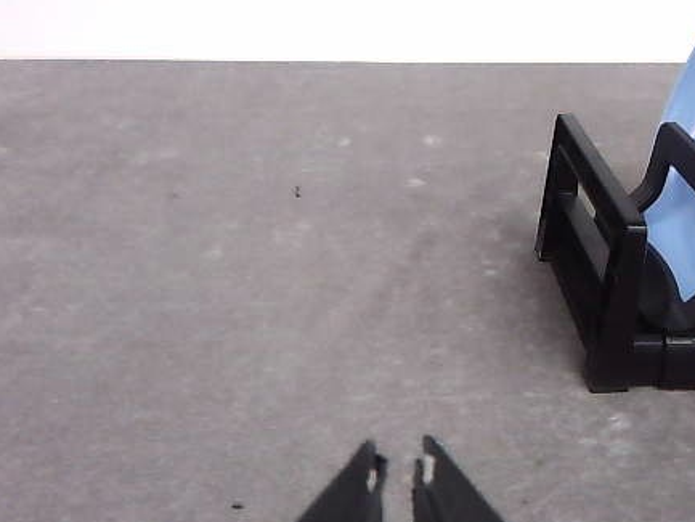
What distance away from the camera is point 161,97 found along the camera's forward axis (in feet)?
2.06

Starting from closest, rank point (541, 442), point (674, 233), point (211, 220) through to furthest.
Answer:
point (541, 442) → point (674, 233) → point (211, 220)

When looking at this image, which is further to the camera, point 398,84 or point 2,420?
point 398,84

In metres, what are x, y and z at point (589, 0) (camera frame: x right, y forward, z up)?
(0.224, 0.672, 0.240)

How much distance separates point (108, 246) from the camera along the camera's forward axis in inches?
16.35

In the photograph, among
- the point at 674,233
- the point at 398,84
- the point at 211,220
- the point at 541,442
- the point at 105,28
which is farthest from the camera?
the point at 105,28

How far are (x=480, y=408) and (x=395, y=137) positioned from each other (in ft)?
0.97

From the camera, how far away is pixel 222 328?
1.140 ft

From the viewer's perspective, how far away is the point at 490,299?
0.36 meters

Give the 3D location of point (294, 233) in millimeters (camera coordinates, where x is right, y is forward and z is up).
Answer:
(-30, 425, 16)

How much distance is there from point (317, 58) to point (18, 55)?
0.913 ft

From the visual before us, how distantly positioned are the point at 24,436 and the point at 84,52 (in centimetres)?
51.3

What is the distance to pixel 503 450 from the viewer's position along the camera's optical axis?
275 millimetres

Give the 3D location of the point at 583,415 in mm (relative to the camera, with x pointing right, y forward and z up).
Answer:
(97, 291, -63)

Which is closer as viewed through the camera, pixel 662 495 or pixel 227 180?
pixel 662 495

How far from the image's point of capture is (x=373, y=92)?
638 millimetres

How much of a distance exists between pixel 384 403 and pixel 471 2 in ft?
1.61

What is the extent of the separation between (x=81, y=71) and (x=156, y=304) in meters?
0.40

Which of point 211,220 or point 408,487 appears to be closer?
point 408,487

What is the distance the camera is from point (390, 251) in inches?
16.01

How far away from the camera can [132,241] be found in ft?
1.38

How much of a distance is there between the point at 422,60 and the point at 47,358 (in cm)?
48.9

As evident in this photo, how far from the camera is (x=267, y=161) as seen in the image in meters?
0.51
